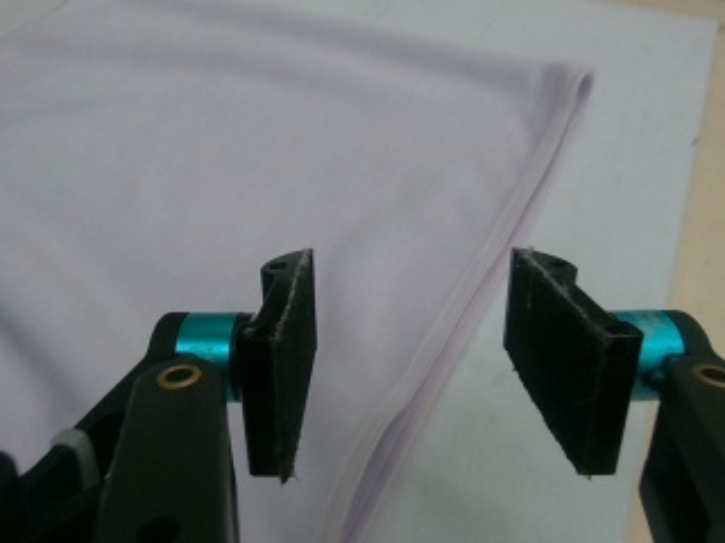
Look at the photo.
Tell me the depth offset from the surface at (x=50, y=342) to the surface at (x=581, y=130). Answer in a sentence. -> The surface at (x=581, y=130) sits 5.5 cm further back.
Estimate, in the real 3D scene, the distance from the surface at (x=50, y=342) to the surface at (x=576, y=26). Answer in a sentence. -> My estimate is 32.7 cm.
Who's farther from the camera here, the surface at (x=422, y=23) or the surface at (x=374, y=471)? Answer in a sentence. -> The surface at (x=422, y=23) is the more distant one.
